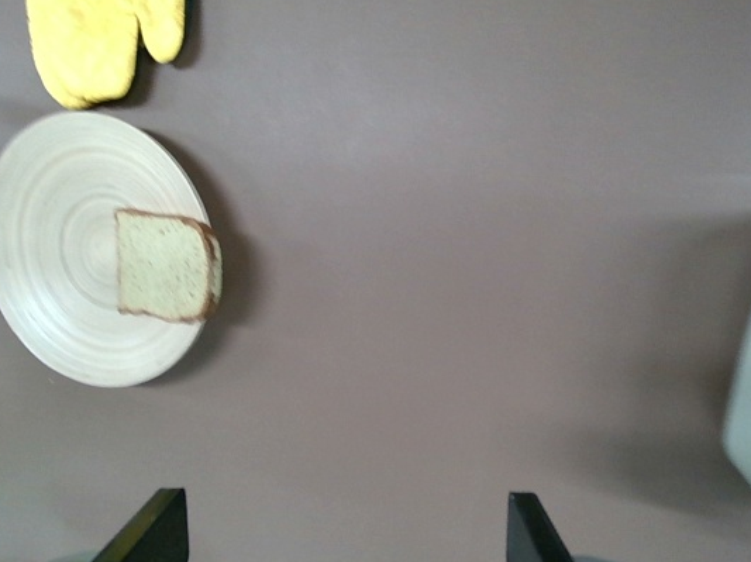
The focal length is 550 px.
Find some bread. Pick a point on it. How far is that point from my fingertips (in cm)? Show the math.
Where the fingertips would meet: at (352, 503), depth ≈ 16.4 cm
Bread: at (166, 264), depth ≈ 55.8 cm
Ahead = object depth - fingertip depth = 55.8 - 16.4 = 39.4 cm
Right of the fingertips ≈ -21.6 cm
Down from the fingertips ≈ -10.2 cm
Distance = sqrt(ahead^2 + right^2 + down^2) = sqrt(39.4^2 + (-21.6)^2 + (-10.2)^2) = 46.1 cm
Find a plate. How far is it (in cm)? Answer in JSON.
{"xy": [54, 233], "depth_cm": 62.9}
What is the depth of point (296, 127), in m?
0.55
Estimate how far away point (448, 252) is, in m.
0.54
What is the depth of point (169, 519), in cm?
13.8
